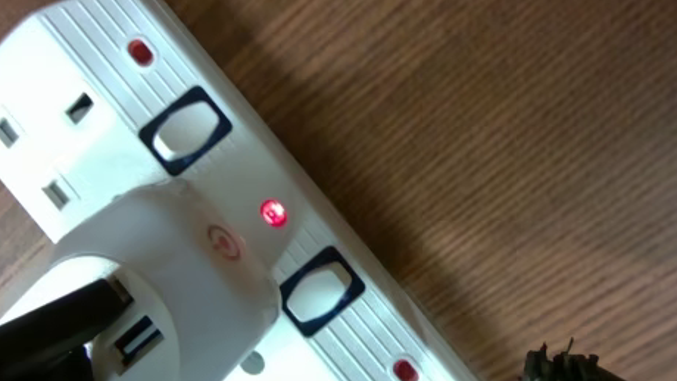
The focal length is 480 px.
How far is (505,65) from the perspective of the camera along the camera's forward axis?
127 millimetres

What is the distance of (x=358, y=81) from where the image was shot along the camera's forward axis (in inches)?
5.30

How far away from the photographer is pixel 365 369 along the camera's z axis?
4.86 inches

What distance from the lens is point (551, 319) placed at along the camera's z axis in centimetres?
13.6

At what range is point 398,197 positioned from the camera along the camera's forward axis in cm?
13.8

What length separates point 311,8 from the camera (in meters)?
0.13

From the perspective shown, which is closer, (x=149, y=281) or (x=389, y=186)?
(x=149, y=281)

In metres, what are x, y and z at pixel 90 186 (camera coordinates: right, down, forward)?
(-0.067, -0.001, 0.126)

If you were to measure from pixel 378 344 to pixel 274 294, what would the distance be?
35 mm

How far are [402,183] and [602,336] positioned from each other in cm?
7.0

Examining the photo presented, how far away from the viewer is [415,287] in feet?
0.46

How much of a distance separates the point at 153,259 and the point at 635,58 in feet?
0.40

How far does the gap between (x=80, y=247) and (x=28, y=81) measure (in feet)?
0.20

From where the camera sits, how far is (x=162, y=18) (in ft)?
0.41

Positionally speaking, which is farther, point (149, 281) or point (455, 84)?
point (455, 84)

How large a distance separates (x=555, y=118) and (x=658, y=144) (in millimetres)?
26

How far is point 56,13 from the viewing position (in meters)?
0.12

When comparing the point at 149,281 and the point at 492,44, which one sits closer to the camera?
the point at 149,281

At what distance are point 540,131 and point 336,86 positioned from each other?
2.22 inches

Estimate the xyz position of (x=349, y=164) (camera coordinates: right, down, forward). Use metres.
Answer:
(0.003, -0.008, 0.139)

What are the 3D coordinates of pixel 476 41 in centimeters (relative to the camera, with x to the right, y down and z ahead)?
(3.6, -3.9, 12.7)
